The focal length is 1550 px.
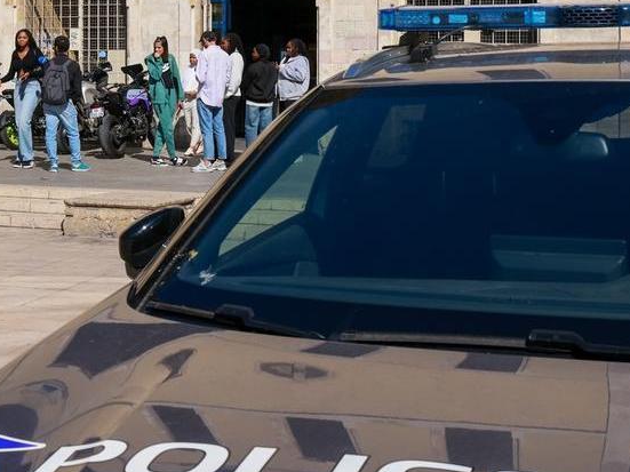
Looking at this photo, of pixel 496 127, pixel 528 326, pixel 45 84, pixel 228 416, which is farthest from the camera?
pixel 45 84

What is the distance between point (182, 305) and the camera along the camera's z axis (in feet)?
9.80

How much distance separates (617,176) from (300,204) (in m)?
0.90

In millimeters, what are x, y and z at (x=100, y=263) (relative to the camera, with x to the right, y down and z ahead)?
(-1664, 213, 11928)

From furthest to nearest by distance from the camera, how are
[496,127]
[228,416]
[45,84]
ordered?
[45,84] > [496,127] > [228,416]

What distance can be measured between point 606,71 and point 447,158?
1.42 feet

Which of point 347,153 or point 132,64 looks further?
point 132,64

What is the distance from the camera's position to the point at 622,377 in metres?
2.51

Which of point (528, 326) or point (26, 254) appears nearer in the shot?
point (528, 326)

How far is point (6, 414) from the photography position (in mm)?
2469

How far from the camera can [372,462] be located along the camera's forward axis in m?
2.12

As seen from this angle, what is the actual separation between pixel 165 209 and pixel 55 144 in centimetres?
1425

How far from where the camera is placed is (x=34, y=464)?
2.22 meters

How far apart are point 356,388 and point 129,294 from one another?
87cm

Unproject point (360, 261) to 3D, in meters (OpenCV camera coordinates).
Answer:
(0.09, 0.05, 3.13)

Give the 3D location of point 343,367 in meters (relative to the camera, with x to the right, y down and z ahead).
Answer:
(0.05, 0.22, 2.55)

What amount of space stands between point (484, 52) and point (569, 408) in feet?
5.58

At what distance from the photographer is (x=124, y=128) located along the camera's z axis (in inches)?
797

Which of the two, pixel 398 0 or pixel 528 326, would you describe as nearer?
pixel 528 326

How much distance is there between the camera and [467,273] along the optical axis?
10.1 feet

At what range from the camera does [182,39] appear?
22.0m

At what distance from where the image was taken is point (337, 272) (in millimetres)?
3111

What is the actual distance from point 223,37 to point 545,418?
2040cm
